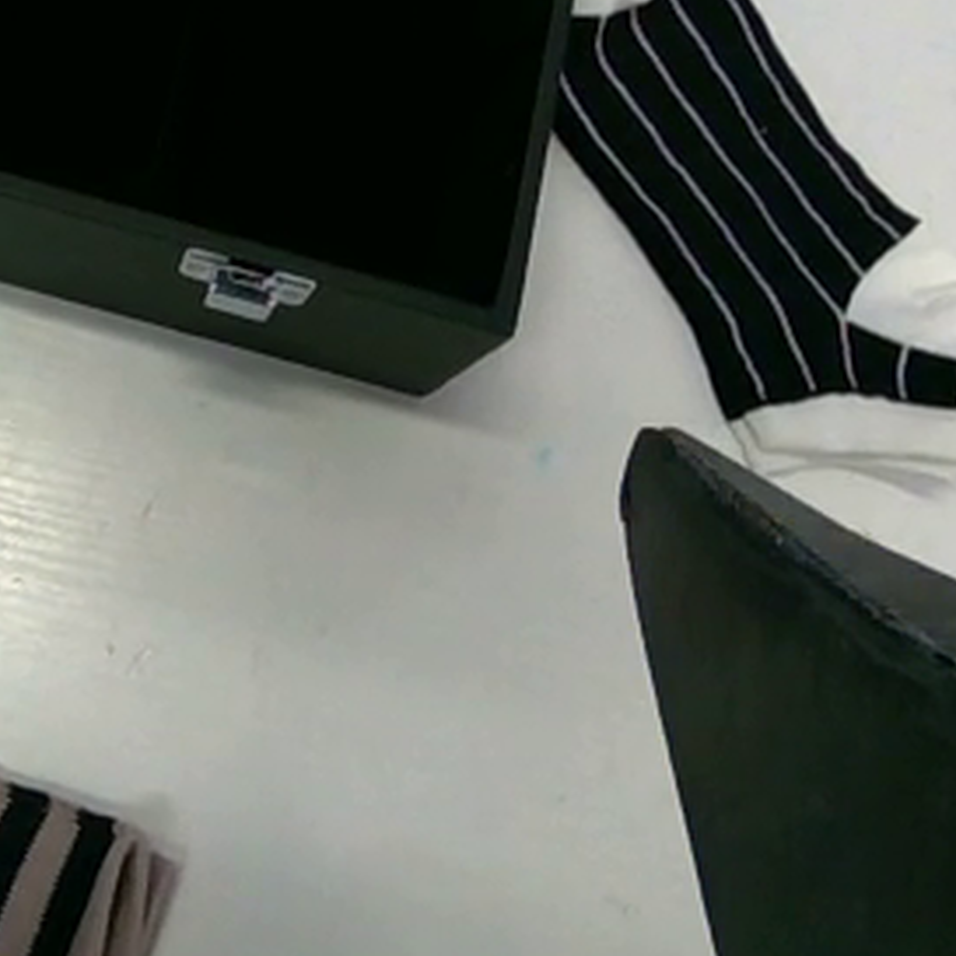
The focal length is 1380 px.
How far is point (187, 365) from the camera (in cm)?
38.5
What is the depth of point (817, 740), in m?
0.098
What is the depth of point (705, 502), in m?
0.124
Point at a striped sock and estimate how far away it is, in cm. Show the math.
Position in the image: (691, 124)
Edges: (626, 12), (931, 470)
Size in pixels = √((931 − 626)² + (470 − 12)²) = 550 px
Actual size ≈ 16.6 cm
Depth = focal length × actual size / size in pixels = 1380 × 16.6 / 550 = 41.7 cm
